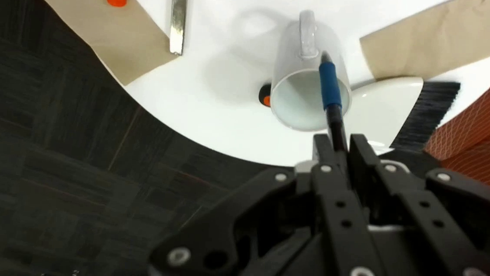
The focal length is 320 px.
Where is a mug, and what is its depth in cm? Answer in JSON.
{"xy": [309, 38], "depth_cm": 31.8}
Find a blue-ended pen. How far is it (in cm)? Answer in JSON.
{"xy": [331, 94], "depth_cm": 19.2}
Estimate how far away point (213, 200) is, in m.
2.059
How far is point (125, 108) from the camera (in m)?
1.510
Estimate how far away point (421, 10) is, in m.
0.401
